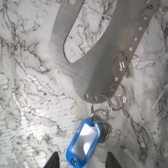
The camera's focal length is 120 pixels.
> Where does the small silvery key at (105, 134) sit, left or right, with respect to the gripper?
right
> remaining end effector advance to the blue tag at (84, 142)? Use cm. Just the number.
1.9
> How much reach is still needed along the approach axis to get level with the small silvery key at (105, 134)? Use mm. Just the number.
25
